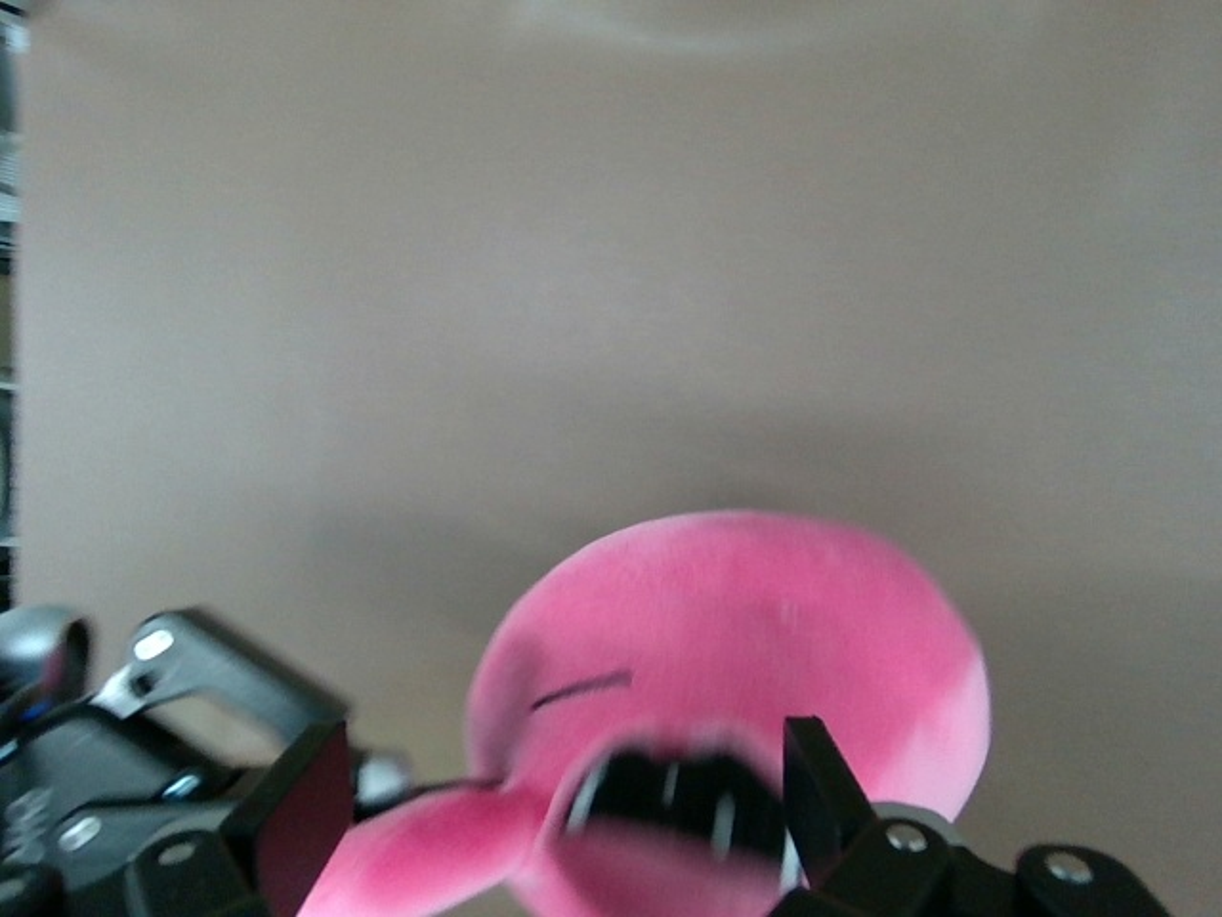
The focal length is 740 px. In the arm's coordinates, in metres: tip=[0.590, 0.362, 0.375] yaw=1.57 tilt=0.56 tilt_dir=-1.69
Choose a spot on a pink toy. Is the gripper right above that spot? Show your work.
Pink toy: at (638, 686)
Where the gripper would land: (654, 676)
Offset right in the image ~ -0.004 m
Offset up in the image ~ -0.003 m
Image right, in the arm's axes = (cos(yaw), sin(yaw)) = (cos(1.57), sin(1.57)) = (0.001, 1.000)
Image up, in the arm's axes = (-sin(yaw), cos(yaw)) = (-1.000, 0.001)
Move = offset right * image right + offset up * image up = -0.004 * (0.001, 1.000) + (-0.003) * (-1.000, 0.001) = (0.003, -0.004) m
Target = tip + move = (0.590, 0.362) + (0.003, -0.004) = (0.593, 0.358) m
Length of the move = sqrt(0.003**2 + (-0.004)**2) = 0.005 m
Lined up (within 0.02 m)? 0.005 < 0.02, so yes
